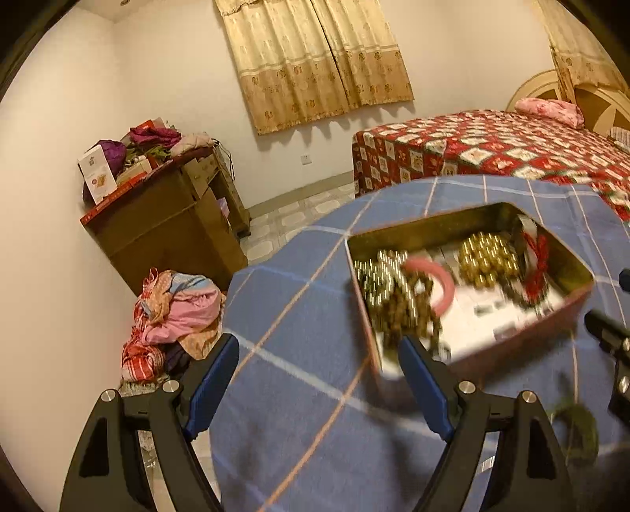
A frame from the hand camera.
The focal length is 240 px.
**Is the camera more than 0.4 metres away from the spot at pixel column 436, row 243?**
Nope.

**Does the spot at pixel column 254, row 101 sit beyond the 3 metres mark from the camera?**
Nope.

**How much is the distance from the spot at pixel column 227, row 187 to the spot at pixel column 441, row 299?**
Approximately 1.83 metres.

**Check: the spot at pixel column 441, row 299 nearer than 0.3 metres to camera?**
Yep.

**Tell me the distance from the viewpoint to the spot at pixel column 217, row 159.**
Approximately 1.58 metres.

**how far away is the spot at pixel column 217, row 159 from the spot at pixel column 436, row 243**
Approximately 1.79 metres.

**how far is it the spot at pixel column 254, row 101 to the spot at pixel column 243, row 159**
Approximately 0.55 metres.

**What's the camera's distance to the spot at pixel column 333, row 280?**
Approximately 0.26 metres.

